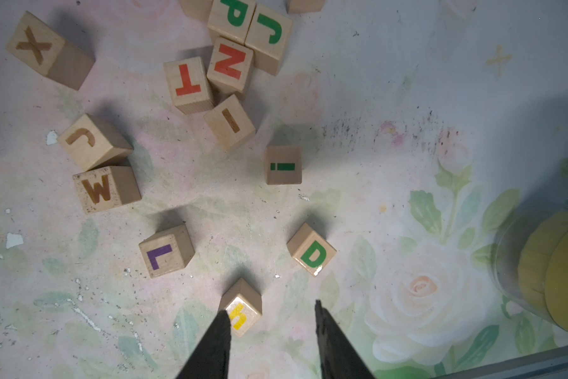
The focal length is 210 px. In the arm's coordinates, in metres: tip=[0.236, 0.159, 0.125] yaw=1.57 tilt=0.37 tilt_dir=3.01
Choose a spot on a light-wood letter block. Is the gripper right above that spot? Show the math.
Light-wood letter block: at (106, 187)
Where the gripper would land: (262, 237)
Gap right in the image ≈ -0.123 m
Gap up in the image ≈ 0.048 m
Image right, in the arm's axes = (cos(yaw), sin(yaw)) = (cos(1.57), sin(1.57)) = (0.001, 1.000)
Image up, in the arm's axes = (-sin(yaw), cos(yaw)) = (-1.000, 0.001)
Move = gap right × image right + gap up × image up = -0.123 × (0.001, 1.000) + 0.048 × (-1.000, 0.001) = (-0.048, -0.123) m
Goal = tip + move = (0.236, 0.159) + (-0.048, -0.123) = (0.188, 0.036) m
Length of the move = √((-0.048)² + (-0.123)²) = 0.132 m
Lined up (within 0.02 m)? 0.132 ≥ 0.02, so no
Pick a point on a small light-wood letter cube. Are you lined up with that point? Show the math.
Small light-wood letter cube: at (167, 250)
Where the gripper would land: (262, 237)
Gap right in the image ≈ -0.079 m
Gap up in the image ≈ 0.000 m
Image right, in the arm's axes = (cos(yaw), sin(yaw)) = (cos(1.57), sin(1.57)) = (0.001, 1.000)
Image up, in the arm's axes = (-sin(yaw), cos(yaw)) = (-1.000, 0.001)
Move = gap right × image right + gap up × image up = -0.079 × (0.001, 1.000) + 0.000 × (-1.000, 0.001) = (0.000, -0.079) m
Goal = tip + move = (0.236, 0.159) + (0.000, -0.079) = (0.236, 0.080) m
Length of the move = √(0.000² + (-0.079)²) = 0.079 m
Lined up (within 0.02 m)? 0.079 ≥ 0.02, so no
